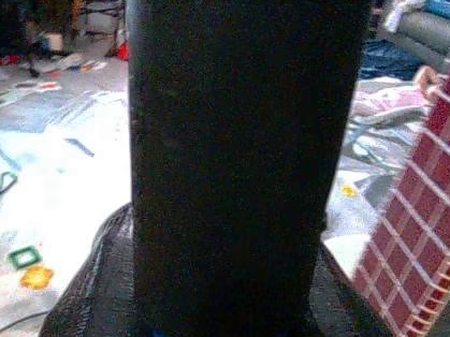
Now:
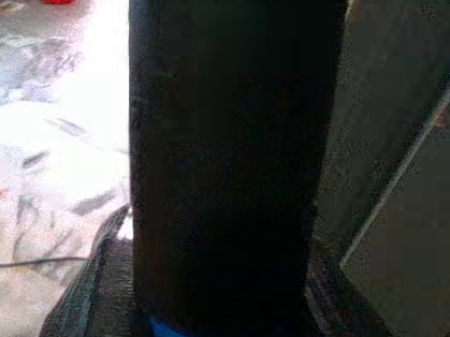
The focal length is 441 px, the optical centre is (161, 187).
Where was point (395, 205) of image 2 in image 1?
out of view
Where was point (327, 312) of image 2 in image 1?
on the gripper
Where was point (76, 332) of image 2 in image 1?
on the gripper
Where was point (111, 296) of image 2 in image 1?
on the gripper
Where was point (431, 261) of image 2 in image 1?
out of view
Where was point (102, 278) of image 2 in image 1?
on the gripper
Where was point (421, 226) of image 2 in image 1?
out of view
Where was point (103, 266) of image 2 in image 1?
on the gripper
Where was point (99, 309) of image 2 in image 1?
on the gripper
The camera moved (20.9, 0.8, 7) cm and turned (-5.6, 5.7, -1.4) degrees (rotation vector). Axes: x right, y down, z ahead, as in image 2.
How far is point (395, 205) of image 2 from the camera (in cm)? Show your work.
Same point in image 1: out of view, so can't triangulate
Estimated depth ≈ 44.3 cm
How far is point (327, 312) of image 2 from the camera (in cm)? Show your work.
Same point in image 1: it moves with the camera, so can't triangulate
Estimated depth ≈ 6.4 cm
